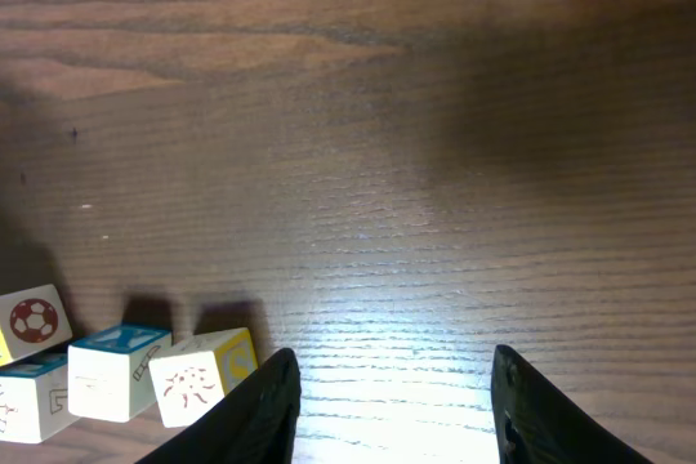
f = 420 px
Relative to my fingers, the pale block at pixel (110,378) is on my left.
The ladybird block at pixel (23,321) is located 19.4 centimetres from the end effector's fingertips.
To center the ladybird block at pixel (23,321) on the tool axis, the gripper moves 16.9 centimetres to the left and 4.7 centimetres down.
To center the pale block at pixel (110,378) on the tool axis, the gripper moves 11.8 centimetres to the left and 5.9 centimetres down.
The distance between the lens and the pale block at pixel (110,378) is 17.5 centimetres.
